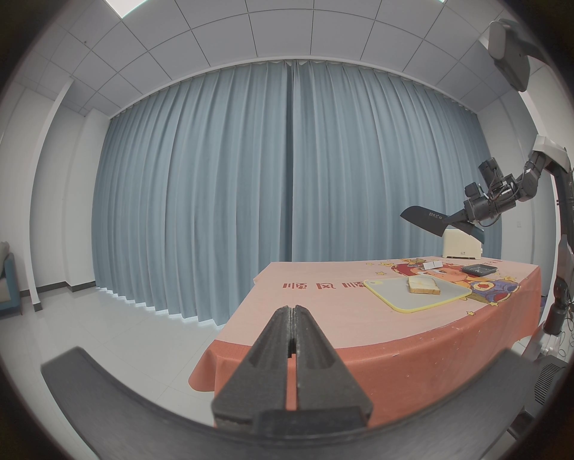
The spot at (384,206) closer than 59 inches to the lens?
yes
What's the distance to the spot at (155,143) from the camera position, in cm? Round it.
about 122 centimeters
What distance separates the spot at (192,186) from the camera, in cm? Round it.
about 123 centimeters
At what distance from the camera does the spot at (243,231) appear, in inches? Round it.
about 48 inches
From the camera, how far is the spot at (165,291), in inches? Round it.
about 48 inches
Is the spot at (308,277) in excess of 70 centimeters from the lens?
no
